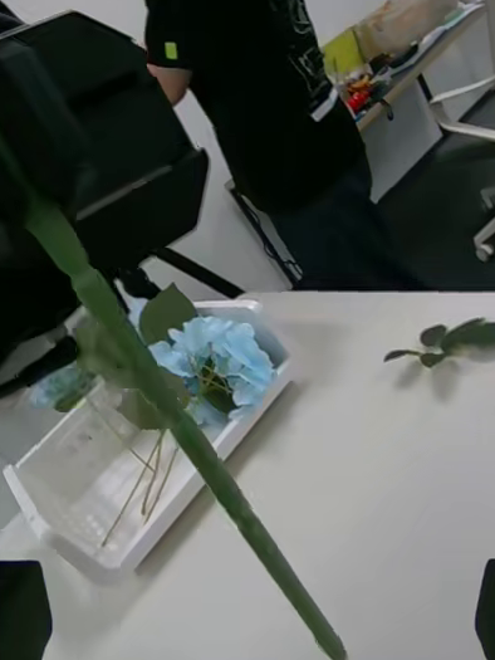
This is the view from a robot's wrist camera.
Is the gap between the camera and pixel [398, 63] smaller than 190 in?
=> yes
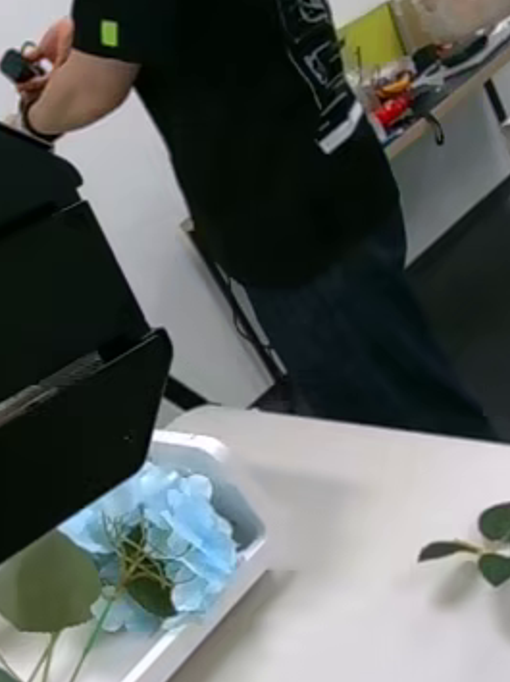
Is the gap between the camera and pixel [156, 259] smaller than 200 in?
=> yes
